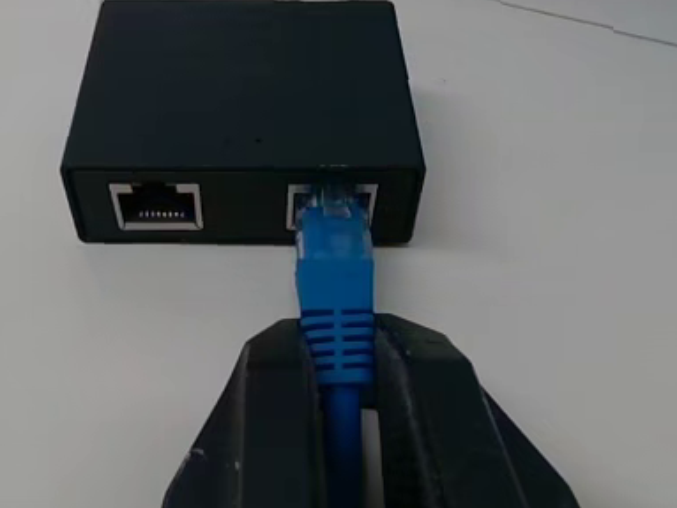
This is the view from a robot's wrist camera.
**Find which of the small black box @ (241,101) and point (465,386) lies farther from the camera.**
small black box @ (241,101)

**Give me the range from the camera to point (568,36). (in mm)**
177

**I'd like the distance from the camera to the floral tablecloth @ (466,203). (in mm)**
Not in frame.

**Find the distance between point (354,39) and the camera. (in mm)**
123

